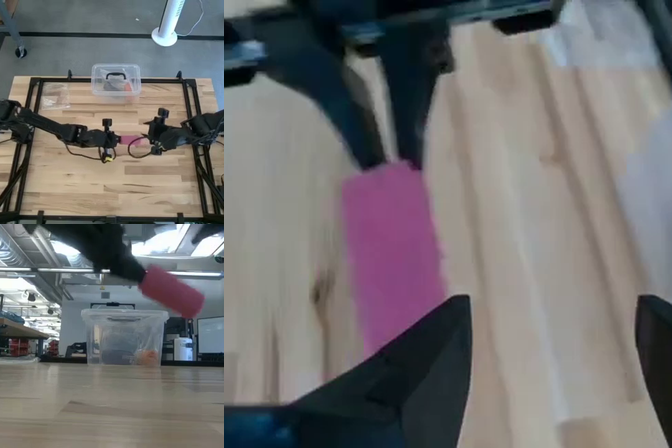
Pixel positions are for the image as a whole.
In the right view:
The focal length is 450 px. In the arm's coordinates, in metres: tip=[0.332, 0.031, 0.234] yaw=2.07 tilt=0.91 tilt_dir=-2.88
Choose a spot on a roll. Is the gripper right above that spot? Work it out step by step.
Roll: pixel (394, 254)
Spot straight below the gripper: (429, 434)
Error right in the picture ~ -0.041 m
Error up in the picture ~ 0.051 m
Picture right, in the arm's axes = (cos(yaw), sin(yaw)) = (cos(2.07), sin(2.07)) = (-0.479, 0.878)
Picture up, in the arm's axes = (-sin(yaw), cos(yaw)) = (-0.878, -0.479)
Move = error right * picture right + error up * picture up = -0.041 * (-0.479, 0.878) + 0.051 * (-0.878, -0.479) = (-0.025, -0.060) m
New position = tip + move = (0.332, 0.031) + (-0.025, -0.060) = (0.307, -0.029) m
Length of the move = sqrt((-0.025)**2 + (-0.060)**2) = 0.065 m
Lined up (within 0.02 m)? 0.065 >= 0.02, so no
